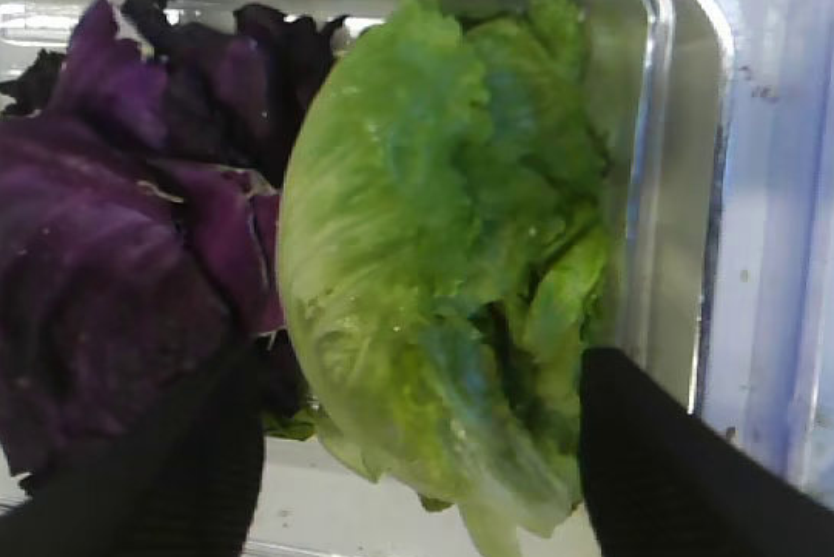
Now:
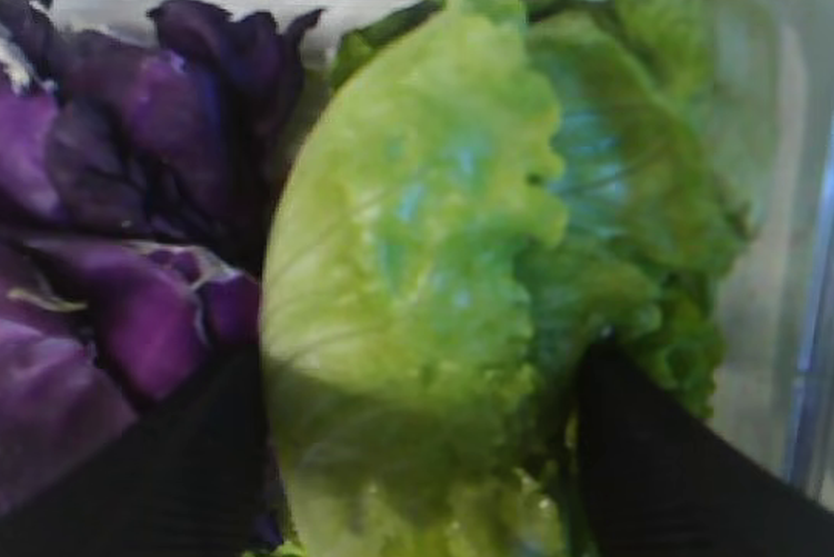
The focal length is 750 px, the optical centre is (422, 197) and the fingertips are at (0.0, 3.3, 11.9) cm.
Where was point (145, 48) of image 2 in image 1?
[231, 35]
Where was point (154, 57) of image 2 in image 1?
[238, 40]
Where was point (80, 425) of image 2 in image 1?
[169, 291]
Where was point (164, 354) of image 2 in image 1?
[227, 243]
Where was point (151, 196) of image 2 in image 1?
[228, 135]
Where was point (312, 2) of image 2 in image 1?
[339, 10]
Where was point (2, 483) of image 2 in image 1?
[113, 334]
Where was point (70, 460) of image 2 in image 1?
[160, 316]
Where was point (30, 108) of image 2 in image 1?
[149, 74]
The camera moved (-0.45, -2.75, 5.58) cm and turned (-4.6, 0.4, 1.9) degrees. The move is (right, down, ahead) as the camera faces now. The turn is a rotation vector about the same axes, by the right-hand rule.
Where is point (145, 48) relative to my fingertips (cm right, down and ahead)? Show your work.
Match in image 1: (231, 35)
Lens distortion: small
With the camera's turn undone = (231, 35) rotated by (4.6, -0.4, -1.9) degrees = (215, -23)
Shift in y = -23 - 48 = -71 px
Pixels from centre = -23 - 197 = -220 px
Depth = (focal length · move down - pixels from centre · move ahead) / shift = (750 · (-2.75) - (-220) · 5.58) / (-71) = (-2062.5 - (-1227.6)) / (-71) = -834.9 / (-71) = 11.8 cm
Right of the camera = (x - centre x) · depth / focal length = (145 - 422) · 11.8 / 750 = -4.4 cm
Down from the camera = (y - centre y) · depth / focal length = (48 - 197) · 11.8 / 750 = -2.3 cm
From the fingertips = (right, down, depth) - fingertips = (-4.4, -2.3, 11.8) - (0.0, 3.3, 11.9) = (-4.4, -5.6, -0.1) cm
Would closing now pinch that exact spot? no
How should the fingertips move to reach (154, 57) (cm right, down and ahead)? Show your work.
Match in image 1: (238, 40)
Lens distortion: small
With the camera's turn undone = (238, 40) rotated by (4.6, -0.4, -1.9) degrees = (222, -18)
Shift in y = -18 - 57 = -75 px
Pixels from centre = -18 - 197 = -215 px
Depth = (focal length · move down - pixels from centre · move ahead) / shift = (750 · (-2.75) - (-215) · 5.58) / (-75) = (-2062.5 - (-1199.7)) / (-75) = -862.8 / (-75) = 11.5 cm
Right of the camera = (x - centre x) · depth / focal length = (154 - 422) · 11.5 / 750 = -4.1 cm
Down from the camera = (y - centre y) · depth / focal length = (57 - 197) · 11.5 / 750 = -2.1 cm
From the fingertips = (right, down, depth) - fingertips = (-4.1, -2.1, 11.5) - (0.0, 3.3, 11.9) = (-4.1, -5.4, -0.4) cm
Would closing now pinch that exact spot? no
